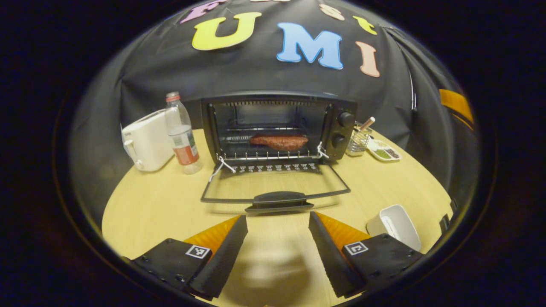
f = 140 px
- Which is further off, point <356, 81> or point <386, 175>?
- point <356, 81>
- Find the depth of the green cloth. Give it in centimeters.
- There isn't a green cloth in this view.
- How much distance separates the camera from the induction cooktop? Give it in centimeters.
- I don't see any induction cooktop in this image.
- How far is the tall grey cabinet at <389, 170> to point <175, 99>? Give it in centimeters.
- I can't answer that: there isn't a tall grey cabinet in the photo.
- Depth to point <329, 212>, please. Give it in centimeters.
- ~22.8 centimetres
